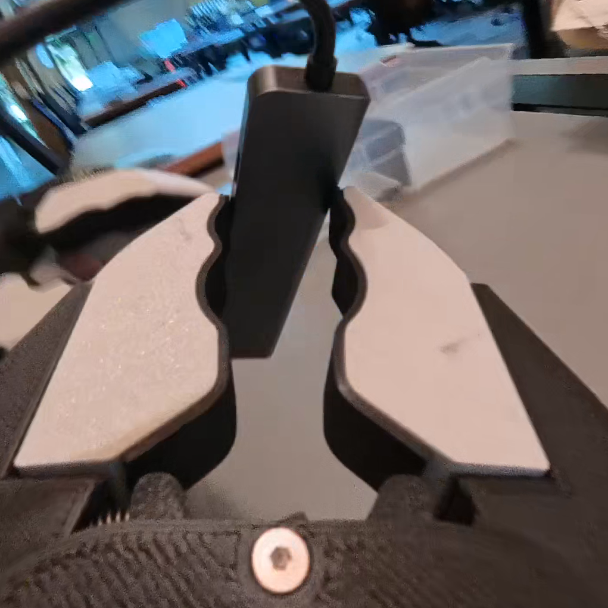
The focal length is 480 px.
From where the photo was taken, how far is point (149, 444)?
68 millimetres

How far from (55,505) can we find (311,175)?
0.292 feet

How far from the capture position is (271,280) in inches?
5.97

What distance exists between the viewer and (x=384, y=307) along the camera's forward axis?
0.295ft

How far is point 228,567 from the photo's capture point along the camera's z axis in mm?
54

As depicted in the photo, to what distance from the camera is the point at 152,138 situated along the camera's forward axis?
3.675 feet

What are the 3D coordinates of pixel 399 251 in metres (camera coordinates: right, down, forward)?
(0.020, -0.013, 0.103)

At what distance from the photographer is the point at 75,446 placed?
0.067 meters

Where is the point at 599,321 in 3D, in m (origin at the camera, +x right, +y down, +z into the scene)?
(0.171, 0.006, 0.293)

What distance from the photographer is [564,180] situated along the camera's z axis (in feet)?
1.382

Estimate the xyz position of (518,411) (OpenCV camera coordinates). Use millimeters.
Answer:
(31, 14, 75)

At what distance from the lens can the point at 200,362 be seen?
7.9 centimetres

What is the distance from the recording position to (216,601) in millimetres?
52
